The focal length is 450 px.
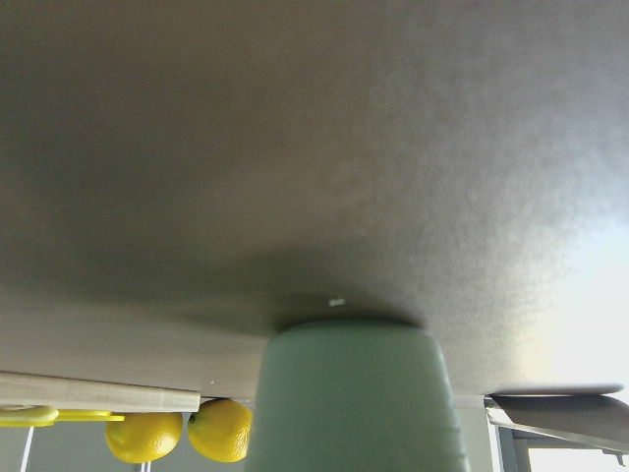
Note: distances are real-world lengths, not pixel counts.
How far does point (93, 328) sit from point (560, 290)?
0.13 meters

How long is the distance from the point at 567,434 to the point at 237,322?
0.41 meters

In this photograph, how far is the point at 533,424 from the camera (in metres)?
0.42

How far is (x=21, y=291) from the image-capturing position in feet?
0.34

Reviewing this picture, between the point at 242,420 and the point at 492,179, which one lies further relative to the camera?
the point at 242,420

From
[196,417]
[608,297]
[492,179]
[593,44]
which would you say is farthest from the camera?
[196,417]

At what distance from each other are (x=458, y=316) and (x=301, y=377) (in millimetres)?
47

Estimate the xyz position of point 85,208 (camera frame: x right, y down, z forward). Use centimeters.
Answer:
(-3.3, -0.4, 6.5)

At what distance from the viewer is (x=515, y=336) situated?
0.16 metres

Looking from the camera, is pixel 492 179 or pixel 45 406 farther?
pixel 45 406

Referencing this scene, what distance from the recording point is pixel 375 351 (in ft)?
0.40

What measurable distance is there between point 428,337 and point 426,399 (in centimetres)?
2.1

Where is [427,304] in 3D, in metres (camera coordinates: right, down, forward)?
(0.028, 0.018, 0.115)

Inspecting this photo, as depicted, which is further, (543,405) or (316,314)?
(543,405)

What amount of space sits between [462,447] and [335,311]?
52 millimetres

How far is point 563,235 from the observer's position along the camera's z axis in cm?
7.3

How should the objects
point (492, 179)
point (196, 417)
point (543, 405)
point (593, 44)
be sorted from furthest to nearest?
1. point (196, 417)
2. point (543, 405)
3. point (492, 179)
4. point (593, 44)

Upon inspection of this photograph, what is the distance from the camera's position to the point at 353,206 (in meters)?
0.06

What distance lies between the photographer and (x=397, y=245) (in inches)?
3.04

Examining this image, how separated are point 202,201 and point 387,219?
0.088ft

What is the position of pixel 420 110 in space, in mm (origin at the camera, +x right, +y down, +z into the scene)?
(10, -12, 44)

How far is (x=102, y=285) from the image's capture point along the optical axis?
10.1 cm

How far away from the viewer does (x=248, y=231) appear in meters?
0.07
